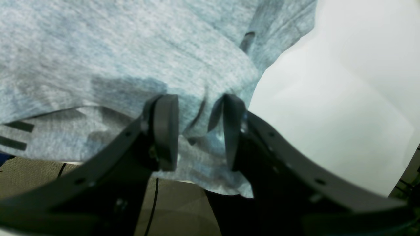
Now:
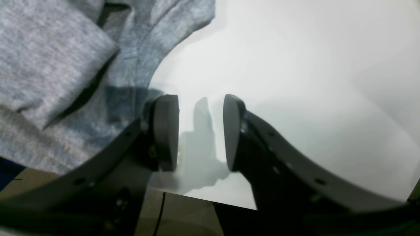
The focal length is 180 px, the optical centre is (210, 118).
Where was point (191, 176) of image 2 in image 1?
hidden
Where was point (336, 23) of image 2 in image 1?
out of view
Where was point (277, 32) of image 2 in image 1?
out of view
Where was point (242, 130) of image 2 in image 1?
on the gripper
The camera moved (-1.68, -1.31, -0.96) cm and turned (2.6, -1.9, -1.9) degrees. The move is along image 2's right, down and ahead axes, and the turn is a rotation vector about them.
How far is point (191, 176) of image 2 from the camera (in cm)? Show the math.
Match in image 1: hidden, so can't triangulate
Estimated depth ≈ 17.6 cm
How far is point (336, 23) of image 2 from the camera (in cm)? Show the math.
Match in image 1: out of view, so can't triangulate
Estimated depth ≈ 14.9 cm
